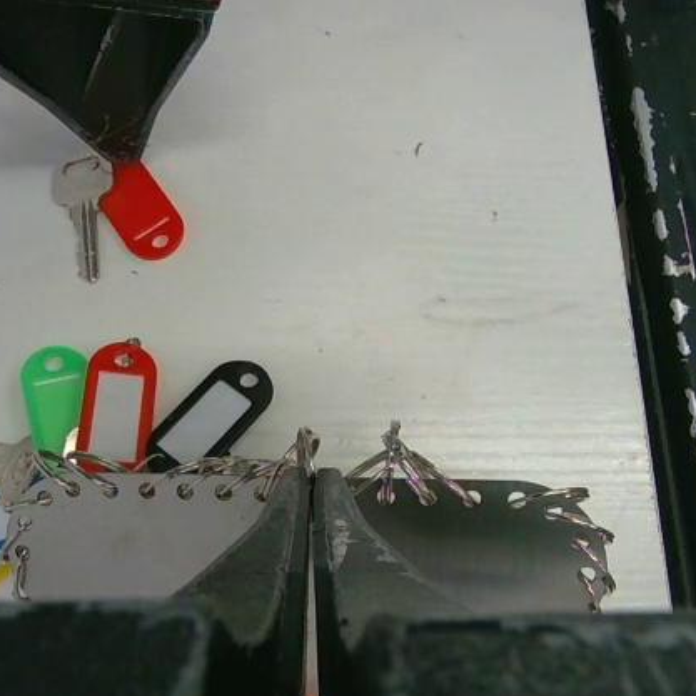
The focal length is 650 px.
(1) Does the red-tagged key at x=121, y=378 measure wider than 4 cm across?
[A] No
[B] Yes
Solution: A
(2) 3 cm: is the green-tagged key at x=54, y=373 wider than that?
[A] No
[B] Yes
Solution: A
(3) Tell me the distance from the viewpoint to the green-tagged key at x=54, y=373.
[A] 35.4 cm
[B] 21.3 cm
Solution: B
